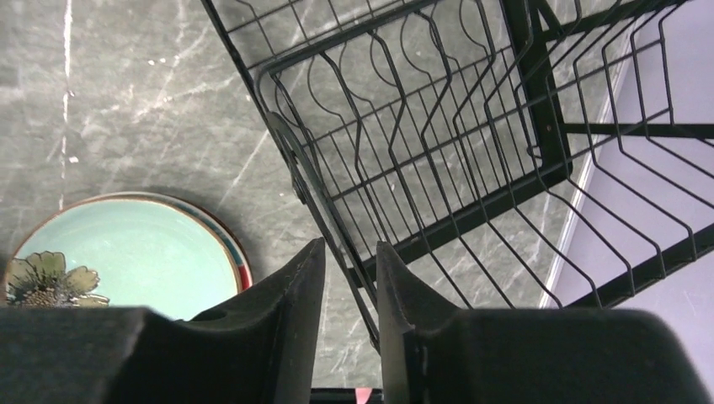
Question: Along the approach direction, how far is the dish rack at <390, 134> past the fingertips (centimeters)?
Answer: 24.8

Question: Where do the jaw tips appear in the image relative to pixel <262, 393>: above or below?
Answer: Above

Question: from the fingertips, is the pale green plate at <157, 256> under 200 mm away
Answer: No

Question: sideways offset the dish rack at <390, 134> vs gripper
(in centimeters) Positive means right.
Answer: 3.5

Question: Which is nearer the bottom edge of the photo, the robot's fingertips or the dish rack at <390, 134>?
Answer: The robot's fingertips

